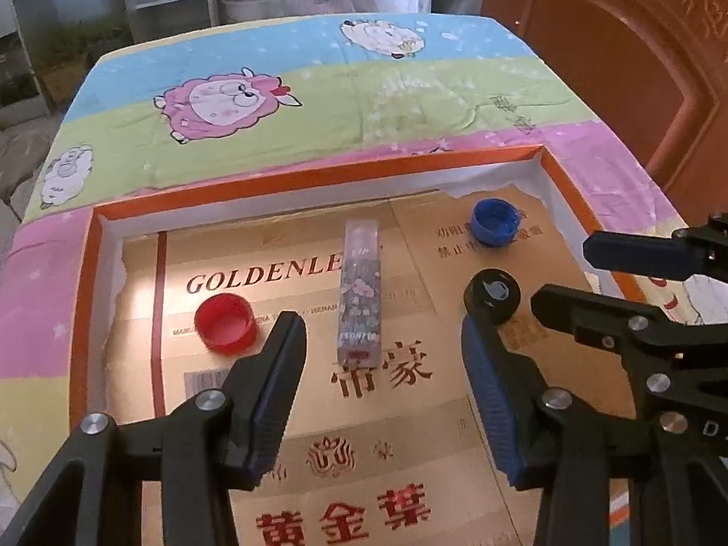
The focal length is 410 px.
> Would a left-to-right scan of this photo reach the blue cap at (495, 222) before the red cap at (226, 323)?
No.
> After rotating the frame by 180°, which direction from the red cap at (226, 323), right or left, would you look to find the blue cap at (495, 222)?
Left.
